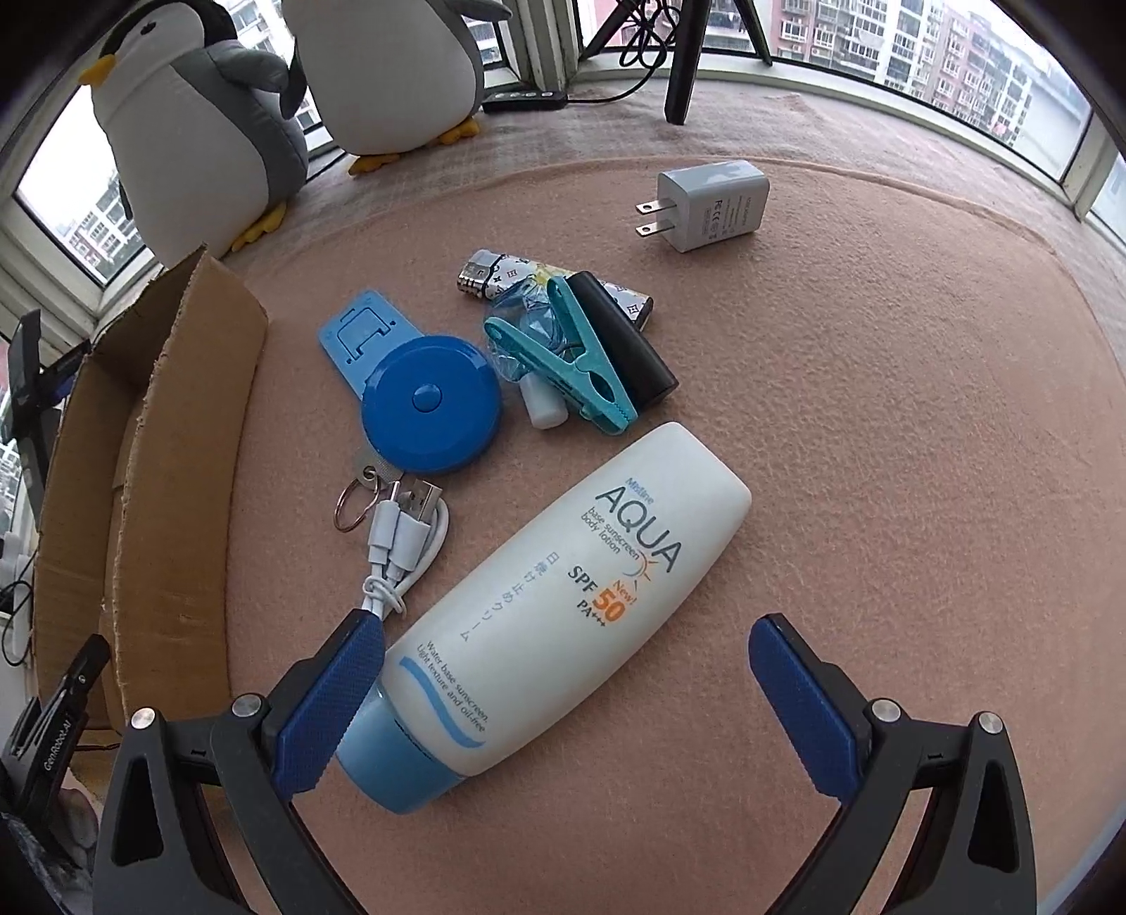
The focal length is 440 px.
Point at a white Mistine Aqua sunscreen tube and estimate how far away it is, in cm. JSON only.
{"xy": [537, 627], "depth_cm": 10.2}
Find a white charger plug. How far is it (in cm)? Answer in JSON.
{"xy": [713, 201], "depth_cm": 14.2}
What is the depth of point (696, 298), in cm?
15.9
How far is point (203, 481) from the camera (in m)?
0.137
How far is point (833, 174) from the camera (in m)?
0.184
